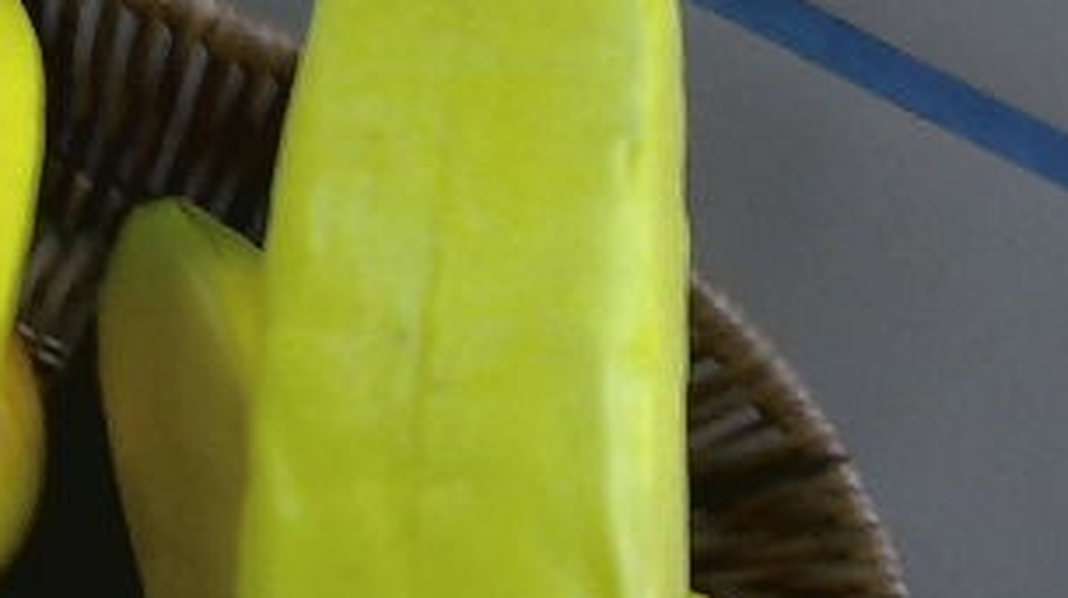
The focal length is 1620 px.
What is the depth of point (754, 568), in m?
0.28
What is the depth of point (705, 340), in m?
0.27
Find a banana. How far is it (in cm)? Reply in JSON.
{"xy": [467, 508], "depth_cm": 12.5}
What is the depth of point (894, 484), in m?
0.32
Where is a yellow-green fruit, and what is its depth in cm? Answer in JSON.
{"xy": [176, 316], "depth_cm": 25.4}
